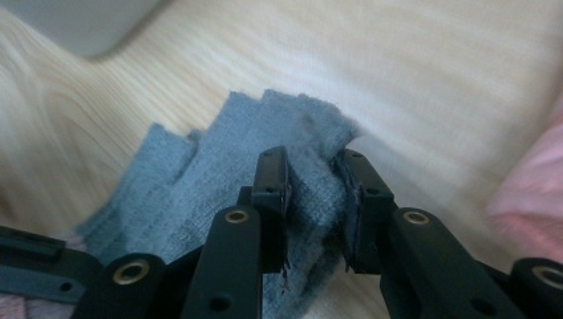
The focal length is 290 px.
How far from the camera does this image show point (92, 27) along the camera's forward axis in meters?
0.187

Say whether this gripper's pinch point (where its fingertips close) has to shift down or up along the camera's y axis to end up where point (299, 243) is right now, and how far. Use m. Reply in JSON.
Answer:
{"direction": "down", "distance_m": 0.019}

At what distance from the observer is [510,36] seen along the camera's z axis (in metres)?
0.145

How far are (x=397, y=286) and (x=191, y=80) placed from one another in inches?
6.45

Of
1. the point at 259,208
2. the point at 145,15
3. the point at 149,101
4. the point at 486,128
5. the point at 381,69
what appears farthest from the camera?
the point at 145,15

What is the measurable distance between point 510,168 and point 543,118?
2.9 centimetres

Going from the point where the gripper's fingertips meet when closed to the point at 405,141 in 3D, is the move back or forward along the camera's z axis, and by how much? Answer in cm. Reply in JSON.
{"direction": "forward", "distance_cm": 2.5}

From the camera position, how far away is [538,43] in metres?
0.140

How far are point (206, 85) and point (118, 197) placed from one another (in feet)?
0.265

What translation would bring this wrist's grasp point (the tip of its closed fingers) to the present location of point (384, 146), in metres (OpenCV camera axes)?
(0.041, -0.012, 0.027)

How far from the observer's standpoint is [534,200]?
90 mm

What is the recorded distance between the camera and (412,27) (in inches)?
6.30

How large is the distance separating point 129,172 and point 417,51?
6.55 inches

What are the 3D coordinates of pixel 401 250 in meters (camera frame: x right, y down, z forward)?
(0.026, 0.020, 0.063)

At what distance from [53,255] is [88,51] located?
0.549 ft

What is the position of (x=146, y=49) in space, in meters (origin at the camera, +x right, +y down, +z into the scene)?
(-0.094, -0.077, 0.202)

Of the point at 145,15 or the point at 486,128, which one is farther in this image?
the point at 145,15

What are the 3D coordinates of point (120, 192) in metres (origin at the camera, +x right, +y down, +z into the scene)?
(-0.083, 0.017, 0.148)

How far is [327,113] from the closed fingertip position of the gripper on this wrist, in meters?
0.027

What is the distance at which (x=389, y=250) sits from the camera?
0.231ft

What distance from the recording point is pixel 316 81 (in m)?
0.161

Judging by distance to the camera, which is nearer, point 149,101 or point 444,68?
point 444,68

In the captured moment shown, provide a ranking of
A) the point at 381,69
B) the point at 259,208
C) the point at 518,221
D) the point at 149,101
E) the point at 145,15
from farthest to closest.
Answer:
1. the point at 145,15
2. the point at 149,101
3. the point at 381,69
4. the point at 518,221
5. the point at 259,208

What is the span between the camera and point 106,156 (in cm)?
17.6

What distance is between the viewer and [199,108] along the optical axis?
0.173 metres
